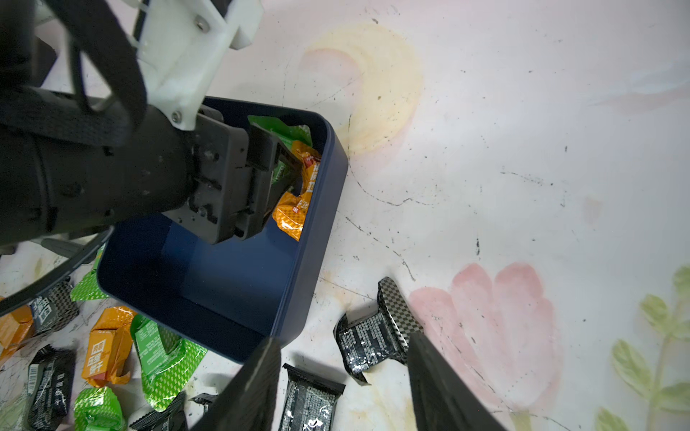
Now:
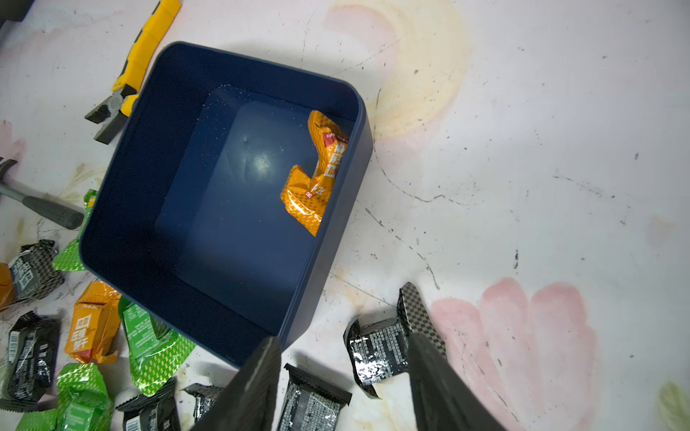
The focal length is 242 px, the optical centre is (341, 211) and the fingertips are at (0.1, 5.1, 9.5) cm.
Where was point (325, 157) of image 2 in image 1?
[307, 177]
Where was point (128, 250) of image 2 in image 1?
[139, 276]
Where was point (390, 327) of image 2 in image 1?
[373, 317]
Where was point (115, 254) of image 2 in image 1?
[128, 280]
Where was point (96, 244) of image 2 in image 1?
[112, 271]
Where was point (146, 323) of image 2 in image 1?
[156, 341]
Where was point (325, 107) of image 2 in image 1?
[303, 136]
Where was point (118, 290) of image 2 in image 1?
[133, 310]
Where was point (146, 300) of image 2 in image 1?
[156, 315]
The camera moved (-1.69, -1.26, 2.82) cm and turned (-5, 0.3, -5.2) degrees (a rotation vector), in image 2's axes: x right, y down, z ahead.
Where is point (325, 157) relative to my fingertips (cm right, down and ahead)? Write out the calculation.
Match in image 1: (307, 177)
Lens distortion: small
Corrected for the turn = (307, 177) rotated by (5, -0.3, 5.2) degrees = (309, 152)
Parallax in x = 309 − 325 = -16 px
Pixels from centre = 309 − 341 = -32 px
Depth = (focal length × move right − pixels from centre × move ahead) / parallax = (242 × (-1.69) − (-32) × 2.82) / (-16) = (-408.98 − (-90.24)) / (-16) = -318.74 / (-16) = 19.9 cm
Right of the camera ≈ -1.3 cm
Down from the camera ≈ -4.1 cm
From the fingertips = (right, down, depth) − fingertips = (-1.3, -4.1, 19.9) − (0.1, 5.1, 9.5) = (-1.4, -9.2, 10.4) cm
If I closed now, would that point be between the fingertips? no
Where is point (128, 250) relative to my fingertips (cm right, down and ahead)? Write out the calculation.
Match in image 1: (139, 276)
Lens distortion: small, but non-square pixels can throw off triangulation
Depth ≈ 22.3 cm
Right of the camera ≈ -19.6 cm
Down from the camera ≈ 3.4 cm
From the fingertips = (right, down, depth) − fingertips = (-19.6, 3.4, 22.3) − (0.1, 5.1, 9.5) = (-19.7, -1.7, 12.8) cm
If I closed now, would that point be between the fingertips? no
